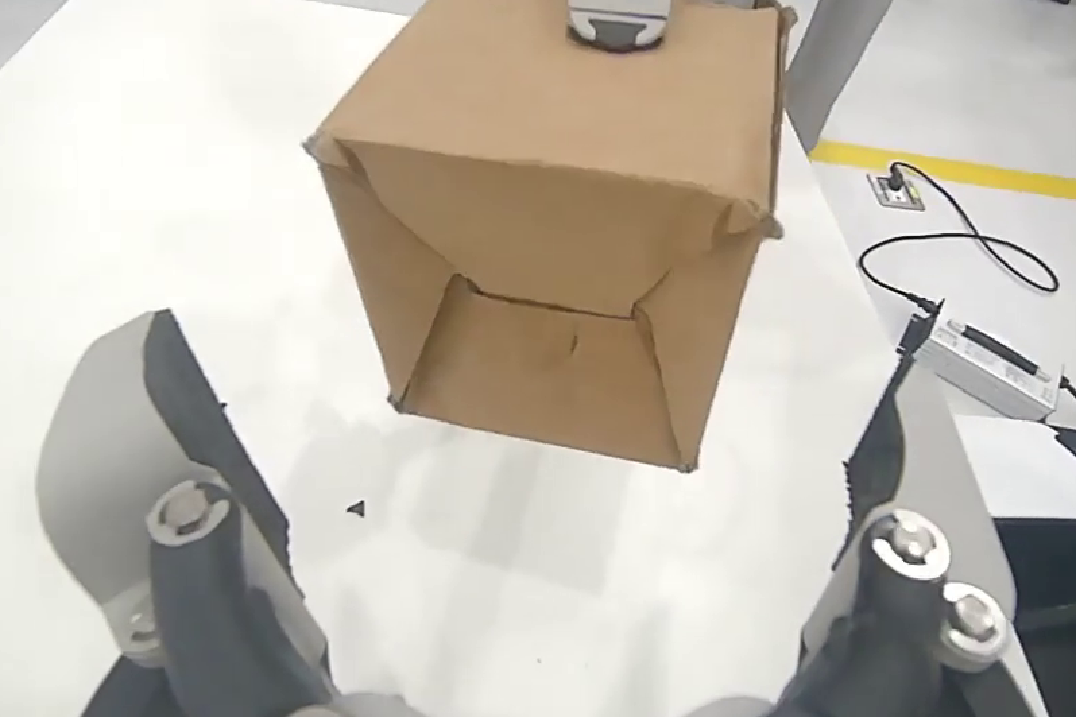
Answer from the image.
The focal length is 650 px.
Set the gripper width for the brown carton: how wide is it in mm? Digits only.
79
